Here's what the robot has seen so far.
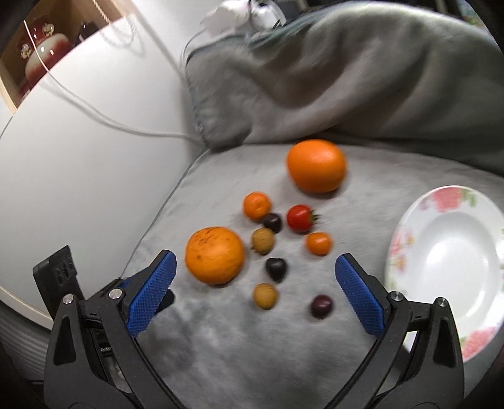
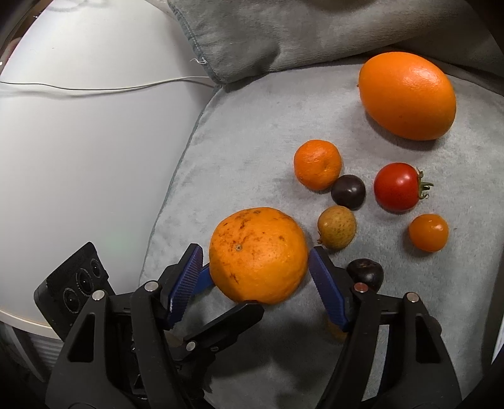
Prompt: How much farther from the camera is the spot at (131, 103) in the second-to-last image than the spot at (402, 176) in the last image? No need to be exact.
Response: 20 cm

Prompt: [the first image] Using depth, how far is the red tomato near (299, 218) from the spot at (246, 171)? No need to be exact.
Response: 15 cm

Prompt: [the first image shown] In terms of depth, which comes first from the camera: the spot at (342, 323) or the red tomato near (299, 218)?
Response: the spot at (342, 323)

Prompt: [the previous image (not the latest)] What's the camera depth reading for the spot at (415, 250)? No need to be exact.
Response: 13 cm

